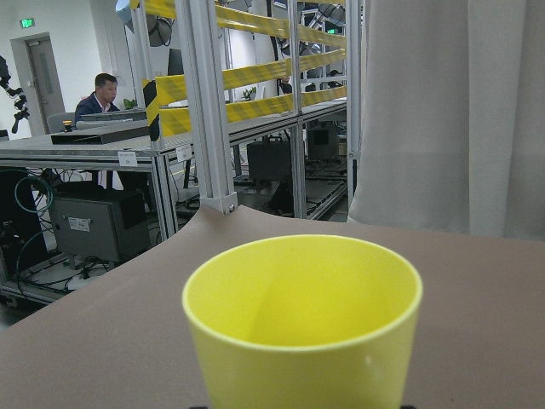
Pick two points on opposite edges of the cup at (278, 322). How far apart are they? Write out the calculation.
Real size ≈ 6.7 cm
Endpoints: (189, 322), (415, 322)
Size in the image = 415 − 189 = 226 px
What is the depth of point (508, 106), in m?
0.771
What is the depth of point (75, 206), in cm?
195.6
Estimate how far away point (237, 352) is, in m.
0.100
